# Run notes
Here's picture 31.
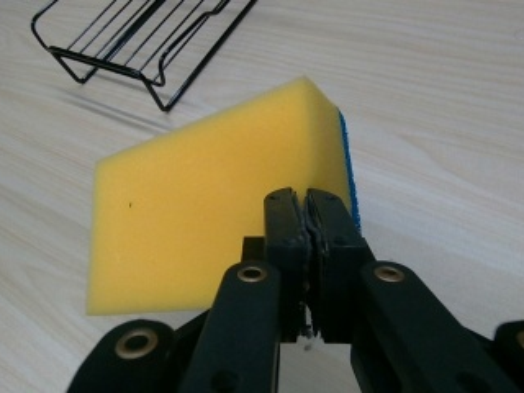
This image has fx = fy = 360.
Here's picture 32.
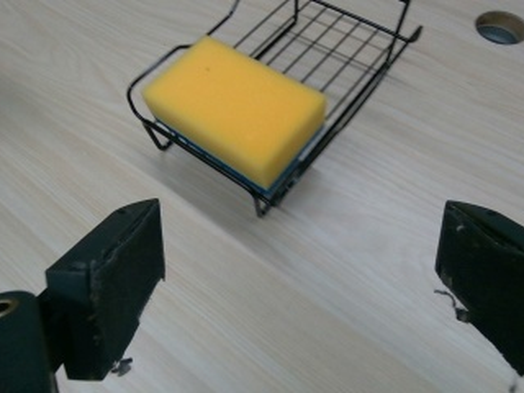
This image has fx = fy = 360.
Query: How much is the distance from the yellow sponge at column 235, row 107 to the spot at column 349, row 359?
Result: 6.9 inches
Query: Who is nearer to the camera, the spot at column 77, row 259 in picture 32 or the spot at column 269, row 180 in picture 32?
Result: the spot at column 77, row 259 in picture 32
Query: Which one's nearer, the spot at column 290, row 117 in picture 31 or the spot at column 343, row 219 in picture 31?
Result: the spot at column 343, row 219 in picture 31
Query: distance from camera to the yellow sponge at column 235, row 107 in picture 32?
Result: 9.2 inches
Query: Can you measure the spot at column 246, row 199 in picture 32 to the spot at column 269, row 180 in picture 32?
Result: 2.0 inches
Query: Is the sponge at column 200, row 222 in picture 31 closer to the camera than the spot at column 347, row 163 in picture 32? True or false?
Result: true
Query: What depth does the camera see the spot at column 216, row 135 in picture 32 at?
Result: 9.0 inches
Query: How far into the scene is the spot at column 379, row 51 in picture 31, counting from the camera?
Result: 11.2 inches
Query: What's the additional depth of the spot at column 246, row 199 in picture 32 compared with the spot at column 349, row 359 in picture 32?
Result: 2.2 inches
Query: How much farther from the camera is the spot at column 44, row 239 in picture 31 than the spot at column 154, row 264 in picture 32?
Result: 6.6 inches
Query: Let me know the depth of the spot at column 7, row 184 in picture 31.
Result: 11.5 inches
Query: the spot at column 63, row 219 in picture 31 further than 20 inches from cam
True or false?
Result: false
